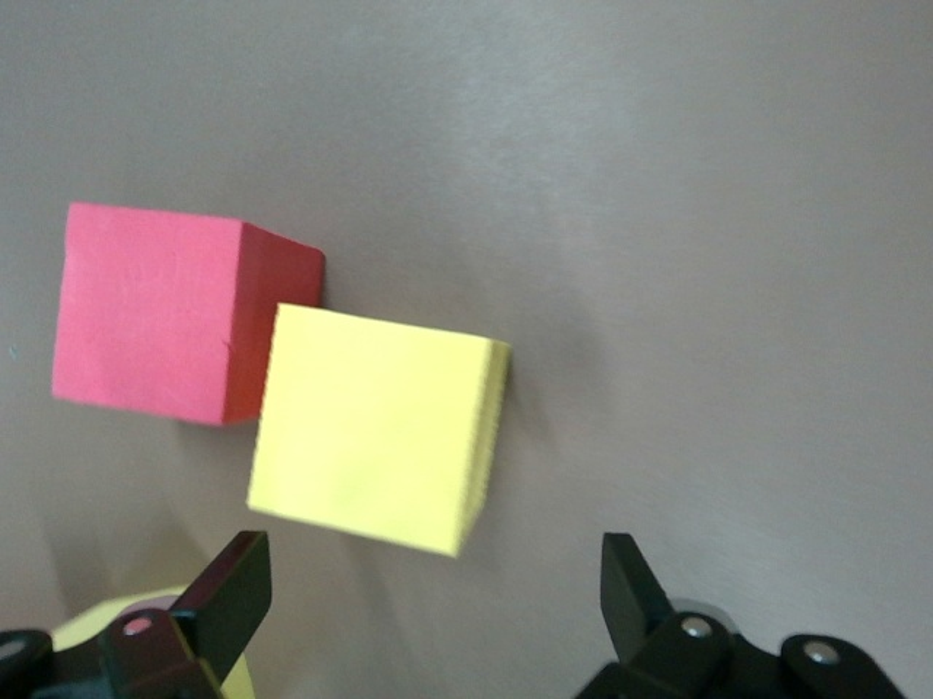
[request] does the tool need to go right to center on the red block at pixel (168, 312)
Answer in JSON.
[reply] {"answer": false}
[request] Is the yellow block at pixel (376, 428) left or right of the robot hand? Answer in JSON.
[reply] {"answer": "left"}
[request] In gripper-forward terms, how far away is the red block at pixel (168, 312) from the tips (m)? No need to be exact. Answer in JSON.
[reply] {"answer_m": 0.01}
